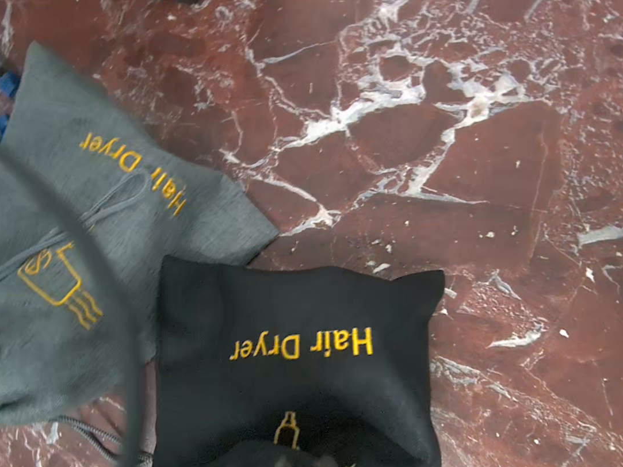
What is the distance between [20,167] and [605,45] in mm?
411

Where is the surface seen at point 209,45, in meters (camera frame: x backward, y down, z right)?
(-0.337, -0.148, -0.088)

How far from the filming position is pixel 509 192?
279mm

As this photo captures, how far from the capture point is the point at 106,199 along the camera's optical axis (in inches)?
9.62

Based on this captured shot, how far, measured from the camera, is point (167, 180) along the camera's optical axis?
255mm

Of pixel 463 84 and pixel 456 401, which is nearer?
pixel 456 401

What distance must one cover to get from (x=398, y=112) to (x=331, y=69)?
63mm

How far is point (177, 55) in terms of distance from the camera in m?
0.340

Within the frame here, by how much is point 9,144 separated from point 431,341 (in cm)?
31.6

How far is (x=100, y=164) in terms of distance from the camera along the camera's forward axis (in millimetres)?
247

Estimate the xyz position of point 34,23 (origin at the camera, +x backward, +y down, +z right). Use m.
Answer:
(-0.371, -0.185, -0.264)

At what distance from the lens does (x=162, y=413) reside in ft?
0.836

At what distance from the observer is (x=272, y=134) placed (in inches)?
12.33

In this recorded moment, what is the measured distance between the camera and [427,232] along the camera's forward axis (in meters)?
0.282

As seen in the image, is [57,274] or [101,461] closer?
[57,274]

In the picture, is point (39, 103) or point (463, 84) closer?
point (39, 103)

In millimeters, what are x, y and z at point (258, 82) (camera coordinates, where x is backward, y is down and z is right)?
(-323, -114, -45)

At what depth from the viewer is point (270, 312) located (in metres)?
0.259

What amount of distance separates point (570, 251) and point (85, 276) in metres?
0.315

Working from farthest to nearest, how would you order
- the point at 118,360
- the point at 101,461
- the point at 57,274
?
the point at 101,461 → the point at 118,360 → the point at 57,274

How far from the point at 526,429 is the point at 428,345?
0.253 ft

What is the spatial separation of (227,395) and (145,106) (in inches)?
9.28

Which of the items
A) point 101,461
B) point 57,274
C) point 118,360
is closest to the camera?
point 57,274
